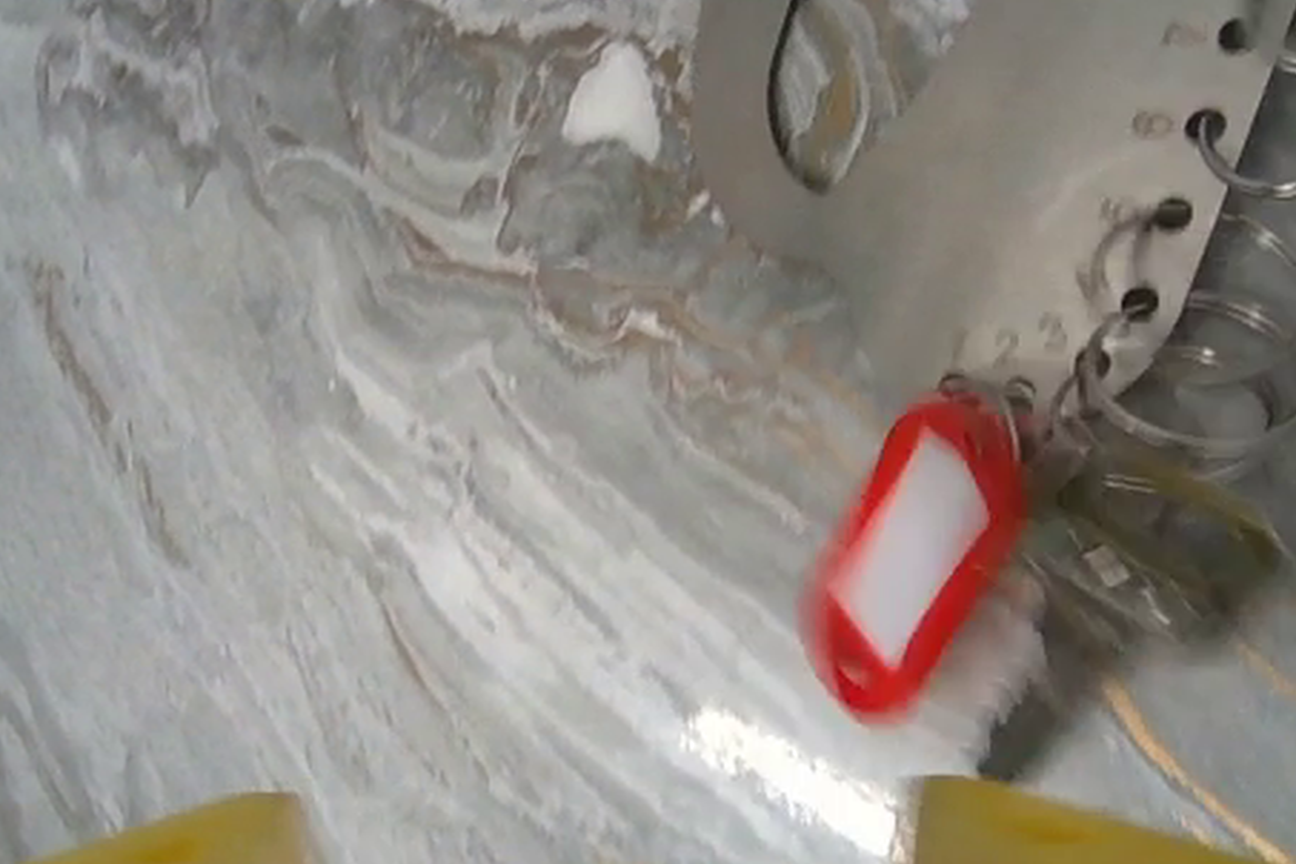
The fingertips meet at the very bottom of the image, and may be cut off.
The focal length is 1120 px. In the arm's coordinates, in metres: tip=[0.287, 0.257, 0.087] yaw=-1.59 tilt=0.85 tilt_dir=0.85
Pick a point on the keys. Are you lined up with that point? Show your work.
Keys: at (916, 559)
Where the gripper would land, going straight down: (959, 704)
Offset right in the picture ~ 0.002 m
Offset up in the picture ~ 0.020 m
Picture right, in the arm's axes = (cos(yaw), sin(yaw)) = (cos(-1.59), sin(-1.59)) = (-0.019, -1.000)
Picture up, in the arm's axes = (-sin(yaw), cos(yaw)) = (1.000, -0.019)
Move = offset right * picture right + offset up * picture up = 0.002 * (-0.019, -1.000) + 0.020 * (1.000, -0.019) = (0.020, -0.002) m
Target = tip + move = (0.287, 0.257) + (0.020, -0.002) = (0.307, 0.255) m
Distance to move = sqrt(0.020**2 + (-0.002)**2) = 0.02010 m
Lined up (within 0.02 m)? 0.02010 >= 0.02, so no
